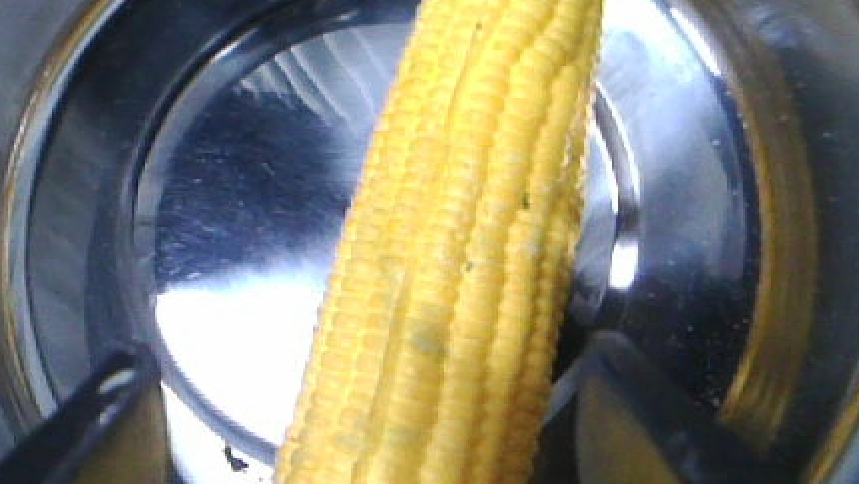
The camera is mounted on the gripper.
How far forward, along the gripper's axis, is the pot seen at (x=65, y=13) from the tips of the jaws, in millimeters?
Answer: 149 millimeters
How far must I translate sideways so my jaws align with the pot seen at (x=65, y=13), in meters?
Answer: left 0.07 meters
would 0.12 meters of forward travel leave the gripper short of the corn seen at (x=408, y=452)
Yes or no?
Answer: no
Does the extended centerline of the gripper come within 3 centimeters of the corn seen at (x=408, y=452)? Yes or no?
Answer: no
